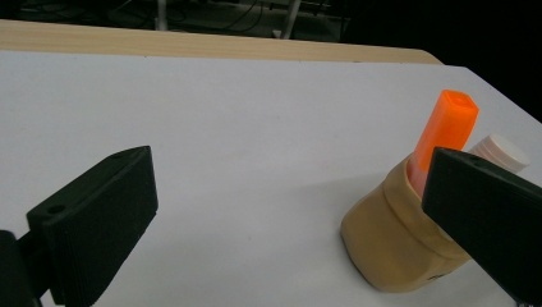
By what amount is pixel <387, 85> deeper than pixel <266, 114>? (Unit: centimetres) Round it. 12
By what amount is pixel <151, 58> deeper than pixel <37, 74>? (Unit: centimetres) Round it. 6
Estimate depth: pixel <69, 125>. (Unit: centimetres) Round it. 22
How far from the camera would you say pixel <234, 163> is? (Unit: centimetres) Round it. 24
